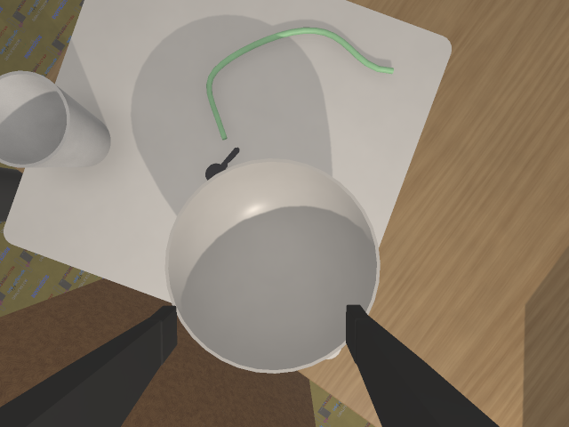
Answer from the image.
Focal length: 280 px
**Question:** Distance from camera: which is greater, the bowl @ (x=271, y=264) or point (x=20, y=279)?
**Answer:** point (x=20, y=279)

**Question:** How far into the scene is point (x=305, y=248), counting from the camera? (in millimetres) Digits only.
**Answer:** 331

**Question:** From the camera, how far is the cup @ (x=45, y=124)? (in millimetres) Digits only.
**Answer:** 312

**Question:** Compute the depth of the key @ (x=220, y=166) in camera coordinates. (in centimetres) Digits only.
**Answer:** 33.1

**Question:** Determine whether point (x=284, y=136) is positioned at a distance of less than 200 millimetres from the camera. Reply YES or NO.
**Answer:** NO

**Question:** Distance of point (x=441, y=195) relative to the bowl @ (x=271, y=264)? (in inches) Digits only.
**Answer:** 8.7

